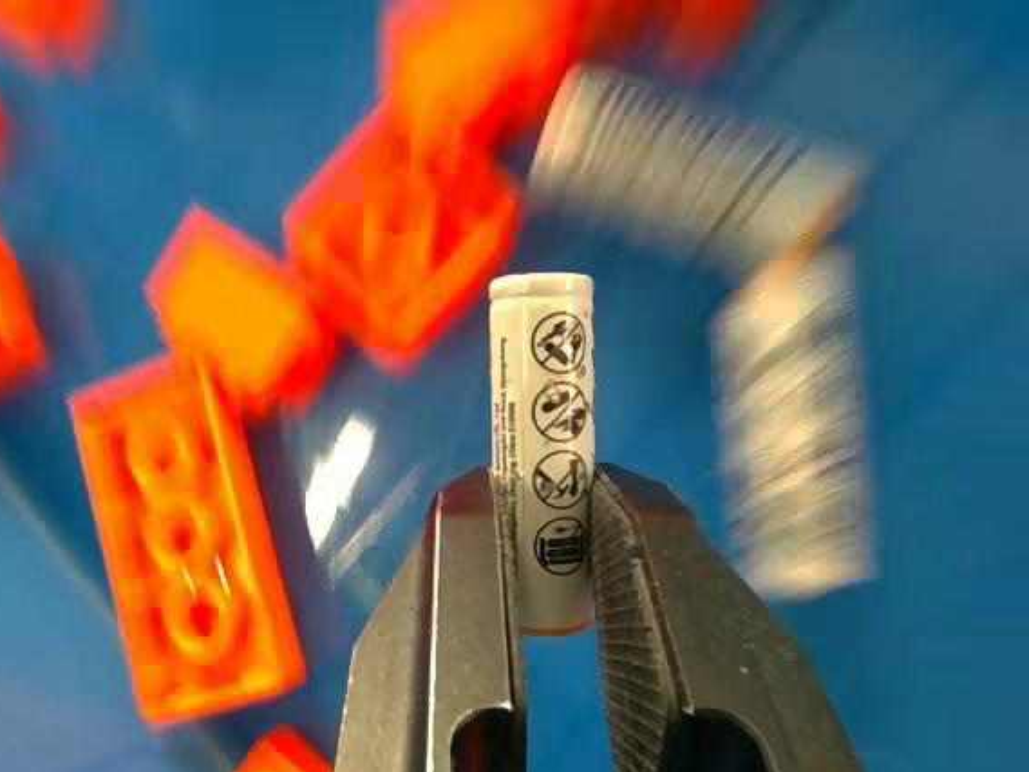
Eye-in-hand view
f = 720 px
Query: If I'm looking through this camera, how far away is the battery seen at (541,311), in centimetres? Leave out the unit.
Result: 9.3
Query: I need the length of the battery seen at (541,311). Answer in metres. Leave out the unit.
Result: 0.047
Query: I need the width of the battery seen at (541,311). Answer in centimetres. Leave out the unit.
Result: 1.3
